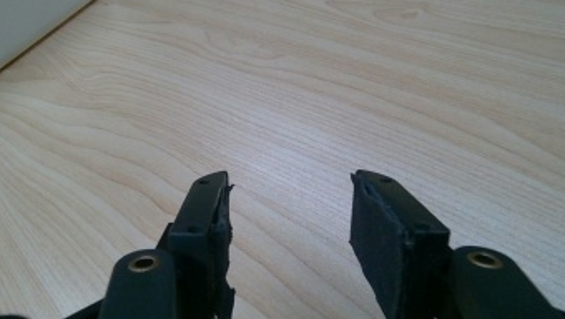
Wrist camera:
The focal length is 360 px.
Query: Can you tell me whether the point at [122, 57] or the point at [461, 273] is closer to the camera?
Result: point at [461, 273]
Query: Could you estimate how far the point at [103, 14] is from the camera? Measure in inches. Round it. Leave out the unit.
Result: 13
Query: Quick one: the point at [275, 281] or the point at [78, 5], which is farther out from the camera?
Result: point at [78, 5]
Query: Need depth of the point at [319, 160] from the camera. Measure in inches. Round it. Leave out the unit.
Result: 7
